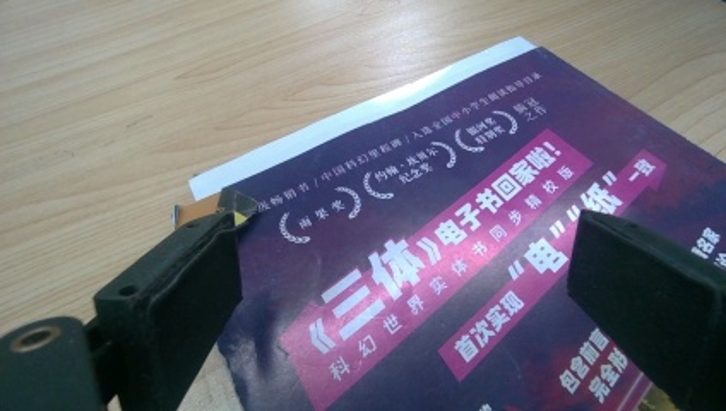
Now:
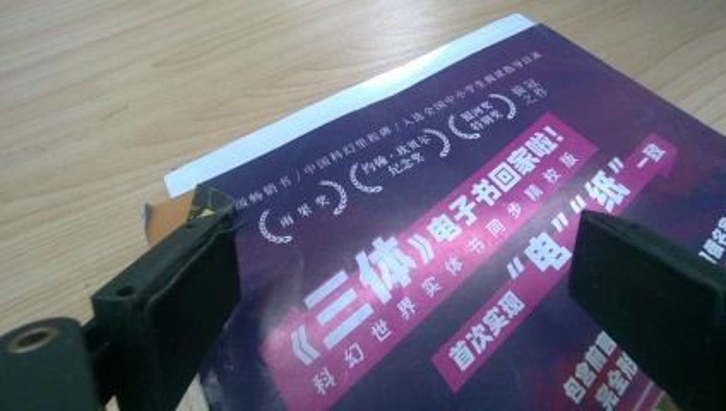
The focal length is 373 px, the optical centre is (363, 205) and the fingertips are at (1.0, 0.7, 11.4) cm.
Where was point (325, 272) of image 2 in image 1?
[341, 270]
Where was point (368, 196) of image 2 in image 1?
[381, 202]
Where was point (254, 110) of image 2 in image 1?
[271, 121]
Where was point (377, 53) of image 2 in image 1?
[387, 71]
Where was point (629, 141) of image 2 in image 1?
[621, 156]
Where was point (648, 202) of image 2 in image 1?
[638, 213]
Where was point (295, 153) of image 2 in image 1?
[312, 161]
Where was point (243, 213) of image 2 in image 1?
[266, 215]
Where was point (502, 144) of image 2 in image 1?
[504, 157]
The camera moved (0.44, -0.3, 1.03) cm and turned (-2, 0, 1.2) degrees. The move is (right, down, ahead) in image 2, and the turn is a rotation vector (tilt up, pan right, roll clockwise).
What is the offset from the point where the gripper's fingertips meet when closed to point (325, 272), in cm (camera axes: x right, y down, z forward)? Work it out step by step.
Match in image 1: (341, 270)
Lens distortion: small
Corrected for the turn = (341, 270) rotated by (2, 0, -1.2) degrees = (342, 257)
Shift in x = 342 - 325 = 17 px
Pixels from centre = 342 - 363 = -21 px
Depth = (focal length * move right - pixels from centre * move ahead) / shift = (373 * 0.44 - (-21) * 1.03) / 17 = (164.12 - (-21.63)) / 17 = 185.75 / 17 = 10.9 cm
Right of the camera = (x - centre x) * depth / focal length = (325 - 363) * 10.9 / 373 = -1.1 cm
Down from the camera = (y - centre y) * depth / focal length = (272 - 205) * 10.9 / 373 = 2.0 cm
Offset = (right, down, depth) - fingertips = (-1.1, 2.0, 10.9) - (1.0, 0.7, 11.4) = (-2.1, 1.3, -0.5) cm
Between the fingers? maybe
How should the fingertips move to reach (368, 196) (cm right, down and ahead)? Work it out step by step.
Match in image 1: (381, 202)
Lens distortion: small, but the shift is too small to rely on once the turn is undone
Depth ~ 12.6 cm
Right of the camera = (x - centre x) * depth / focal length = (368 - 363) * 12.6 / 373 = 0.2 cm
Down from the camera = (y - centre y) * depth / focal length = (196 - 205) * 12.6 / 373 = -0.3 cm
Offset = (right, down, depth) - fingertips = (0.2, -0.3, 12.6) - (1.0, 0.7, 11.4) = (-0.8, -1.0, 1.2) cm
Between the fingers? no
